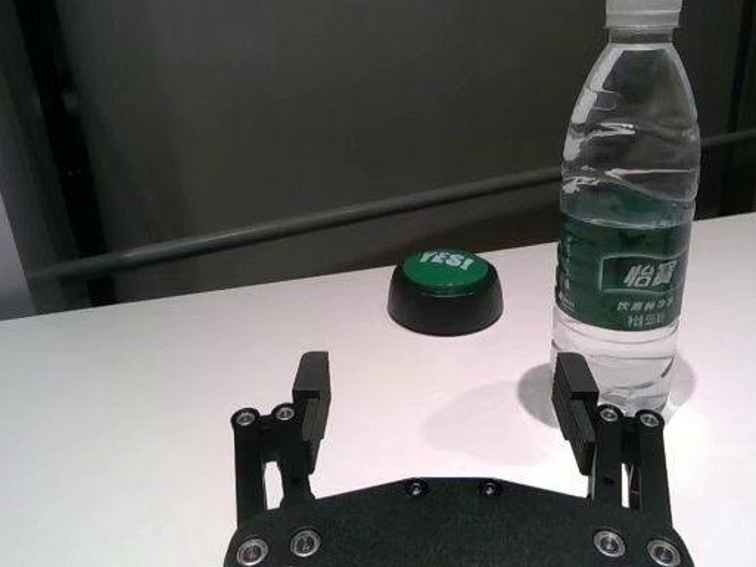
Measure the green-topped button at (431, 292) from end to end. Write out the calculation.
Actual size ~ 7.9 cm
Edges: (389, 292), (500, 292)
Size in the image = 500 - 389 = 111 px
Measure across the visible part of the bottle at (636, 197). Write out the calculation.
Actual size ~ 6.2 cm
Edges: (561, 191), (693, 202)
Size in the image = sqrt((693 - 561)**2 + (202 - 191)**2) = 132 px
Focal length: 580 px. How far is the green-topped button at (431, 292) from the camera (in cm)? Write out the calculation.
Depth = focal length * actual size / size in the image = 580 * 7.9 / 111 = 41.3 cm
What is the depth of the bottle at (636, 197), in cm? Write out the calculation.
Depth = focal length * actual size / size in the image = 580 * 6.2 / 132 = 27.2 cm
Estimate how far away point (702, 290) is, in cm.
45.4
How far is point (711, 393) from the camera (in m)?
0.335
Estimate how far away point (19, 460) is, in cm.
29.9
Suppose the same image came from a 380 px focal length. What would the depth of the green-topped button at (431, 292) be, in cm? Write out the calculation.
Depth = focal length * actual size / size in the image = 380 * 7.9 / 111 = 27.0 cm
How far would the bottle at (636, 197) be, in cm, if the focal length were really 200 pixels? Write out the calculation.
Depth = focal length * actual size / size in the image = 200 * 6.2 / 132 = 9.4 cm
